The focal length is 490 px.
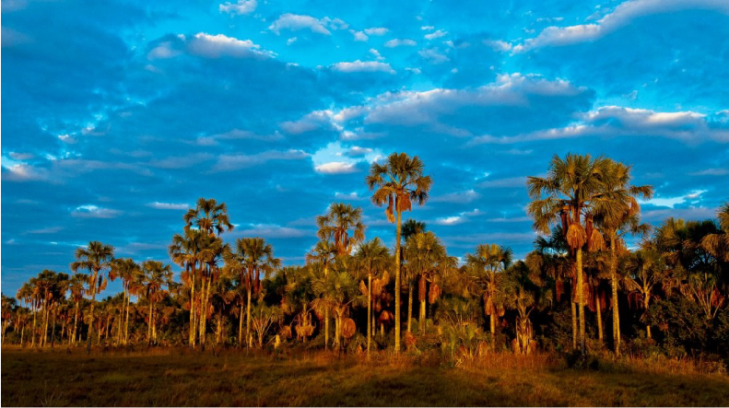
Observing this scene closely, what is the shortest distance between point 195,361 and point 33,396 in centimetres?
1583

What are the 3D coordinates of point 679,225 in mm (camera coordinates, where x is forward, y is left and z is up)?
(36125, -23221, -1562)

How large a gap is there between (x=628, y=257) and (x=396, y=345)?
20.5 meters

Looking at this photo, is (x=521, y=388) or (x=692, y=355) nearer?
(x=521, y=388)

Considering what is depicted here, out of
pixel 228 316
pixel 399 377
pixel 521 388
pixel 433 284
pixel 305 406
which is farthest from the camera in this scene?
pixel 228 316

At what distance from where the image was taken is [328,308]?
157 ft

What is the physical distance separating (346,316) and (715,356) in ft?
99.6

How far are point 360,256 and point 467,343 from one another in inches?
645

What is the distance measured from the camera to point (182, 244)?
4681cm

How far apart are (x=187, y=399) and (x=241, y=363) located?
15.3 m

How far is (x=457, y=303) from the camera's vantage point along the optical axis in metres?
54.1

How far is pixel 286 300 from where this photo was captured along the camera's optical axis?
59.7 metres

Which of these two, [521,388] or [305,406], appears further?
[521,388]

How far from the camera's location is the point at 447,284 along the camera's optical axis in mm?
50781

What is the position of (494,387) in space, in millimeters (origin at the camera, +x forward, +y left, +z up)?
(17891, -4741, -6691)

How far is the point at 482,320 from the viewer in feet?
182

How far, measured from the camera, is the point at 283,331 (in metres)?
58.2

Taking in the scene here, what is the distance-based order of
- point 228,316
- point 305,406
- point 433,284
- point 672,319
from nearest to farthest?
point 305,406
point 672,319
point 433,284
point 228,316

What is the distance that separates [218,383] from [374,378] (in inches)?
243

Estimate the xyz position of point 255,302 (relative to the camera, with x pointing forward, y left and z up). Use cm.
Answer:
(6462, 1433, -1300)

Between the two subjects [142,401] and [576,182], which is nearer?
[142,401]

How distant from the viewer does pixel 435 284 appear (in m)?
47.8

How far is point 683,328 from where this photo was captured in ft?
114
